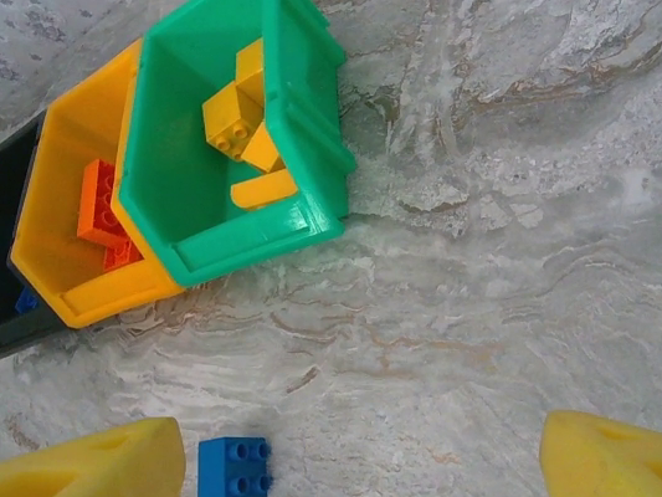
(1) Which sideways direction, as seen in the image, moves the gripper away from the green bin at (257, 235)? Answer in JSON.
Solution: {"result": "right"}
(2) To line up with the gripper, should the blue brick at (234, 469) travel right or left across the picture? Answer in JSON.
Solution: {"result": "right"}
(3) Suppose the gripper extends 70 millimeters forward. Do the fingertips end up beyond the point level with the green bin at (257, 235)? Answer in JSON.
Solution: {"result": false}
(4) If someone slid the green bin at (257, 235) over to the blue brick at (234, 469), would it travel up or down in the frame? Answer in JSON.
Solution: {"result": "down"}
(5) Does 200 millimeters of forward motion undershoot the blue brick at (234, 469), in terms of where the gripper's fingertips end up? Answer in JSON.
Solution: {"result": false}
